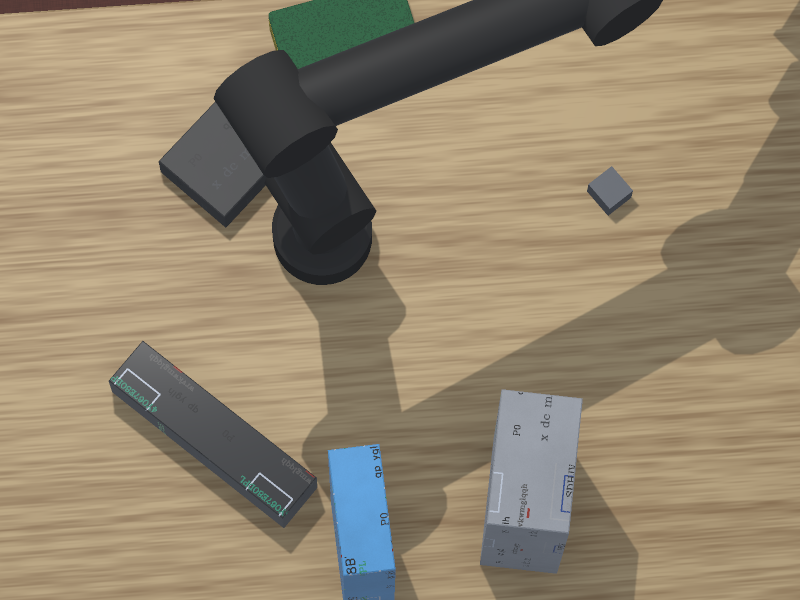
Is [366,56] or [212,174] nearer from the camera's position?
[366,56]

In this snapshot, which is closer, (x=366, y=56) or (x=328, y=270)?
(x=366, y=56)

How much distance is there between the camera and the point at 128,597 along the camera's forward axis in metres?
2.391

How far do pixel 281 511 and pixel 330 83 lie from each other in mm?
398

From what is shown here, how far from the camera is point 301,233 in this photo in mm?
2349

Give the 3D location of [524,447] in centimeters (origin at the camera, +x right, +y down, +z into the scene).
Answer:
(8.9, 10.6, 226.6)

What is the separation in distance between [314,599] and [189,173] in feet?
1.128

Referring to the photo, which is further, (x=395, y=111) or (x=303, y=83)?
(x=395, y=111)

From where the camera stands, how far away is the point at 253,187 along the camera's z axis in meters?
2.452

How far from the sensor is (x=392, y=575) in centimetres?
223.4

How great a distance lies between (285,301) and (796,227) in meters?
0.403

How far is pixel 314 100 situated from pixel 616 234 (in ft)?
1.414

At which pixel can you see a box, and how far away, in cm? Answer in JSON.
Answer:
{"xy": [214, 167], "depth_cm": 245.3}

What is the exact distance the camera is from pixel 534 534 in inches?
89.26

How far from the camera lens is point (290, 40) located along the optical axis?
247.8cm

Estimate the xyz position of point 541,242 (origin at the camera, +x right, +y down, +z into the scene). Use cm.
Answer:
(11.0, -4.5, 246.9)

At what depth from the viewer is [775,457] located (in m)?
2.425

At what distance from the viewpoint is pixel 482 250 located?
2467mm
